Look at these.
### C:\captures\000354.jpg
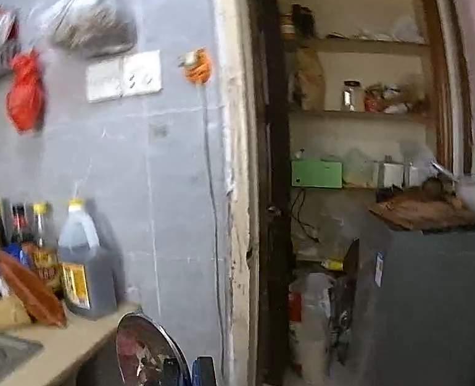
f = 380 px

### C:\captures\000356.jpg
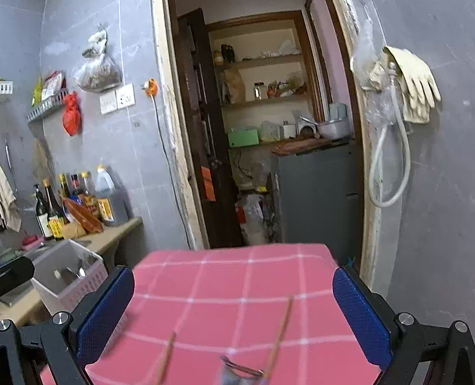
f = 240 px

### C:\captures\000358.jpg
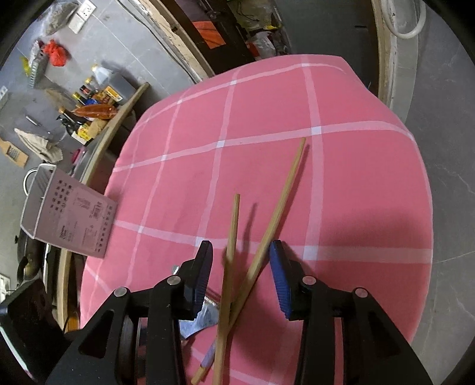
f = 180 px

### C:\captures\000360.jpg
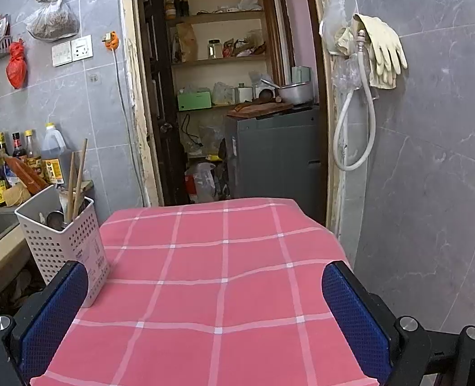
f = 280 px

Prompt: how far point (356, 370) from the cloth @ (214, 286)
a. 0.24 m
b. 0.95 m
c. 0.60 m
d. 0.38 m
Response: a. 0.24 m

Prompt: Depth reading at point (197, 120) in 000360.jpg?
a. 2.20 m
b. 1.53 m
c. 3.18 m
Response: a. 2.20 m

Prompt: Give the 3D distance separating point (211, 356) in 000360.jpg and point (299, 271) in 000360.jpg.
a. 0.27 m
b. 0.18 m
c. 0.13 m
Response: b. 0.18 m

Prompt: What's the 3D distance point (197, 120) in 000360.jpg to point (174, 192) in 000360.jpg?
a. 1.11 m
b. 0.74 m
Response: b. 0.74 m

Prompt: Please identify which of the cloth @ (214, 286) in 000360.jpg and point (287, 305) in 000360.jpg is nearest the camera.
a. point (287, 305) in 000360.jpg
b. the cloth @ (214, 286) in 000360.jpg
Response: a. point (287, 305) in 000360.jpg

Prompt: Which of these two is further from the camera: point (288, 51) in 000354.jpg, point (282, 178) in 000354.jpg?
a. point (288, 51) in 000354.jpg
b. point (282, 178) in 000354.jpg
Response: a. point (288, 51) in 000354.jpg

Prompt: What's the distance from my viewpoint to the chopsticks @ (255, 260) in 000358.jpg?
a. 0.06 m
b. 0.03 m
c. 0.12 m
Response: c. 0.12 m

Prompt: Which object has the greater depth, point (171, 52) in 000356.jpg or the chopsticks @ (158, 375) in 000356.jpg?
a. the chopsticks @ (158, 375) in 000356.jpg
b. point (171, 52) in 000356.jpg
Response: b. point (171, 52) in 000356.jpg

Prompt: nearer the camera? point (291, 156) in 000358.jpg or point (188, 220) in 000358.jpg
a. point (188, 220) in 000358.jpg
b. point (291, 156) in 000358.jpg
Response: b. point (291, 156) in 000358.jpg

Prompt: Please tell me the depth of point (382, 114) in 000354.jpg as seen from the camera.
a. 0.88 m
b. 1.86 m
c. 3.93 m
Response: b. 1.86 m

